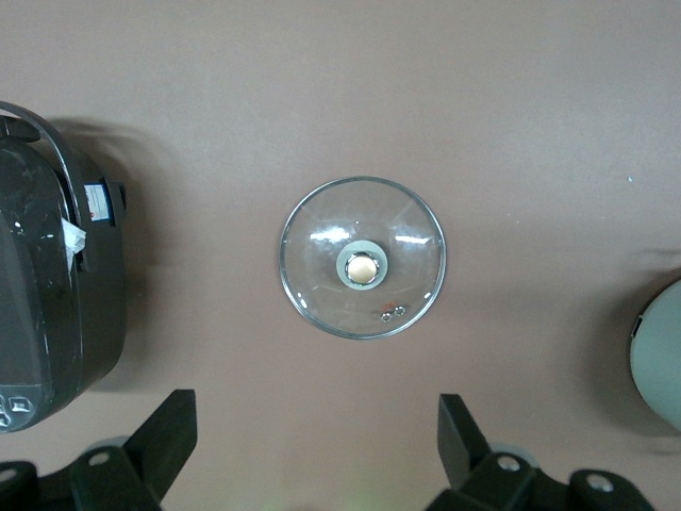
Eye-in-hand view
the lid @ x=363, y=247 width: 24.0 cm
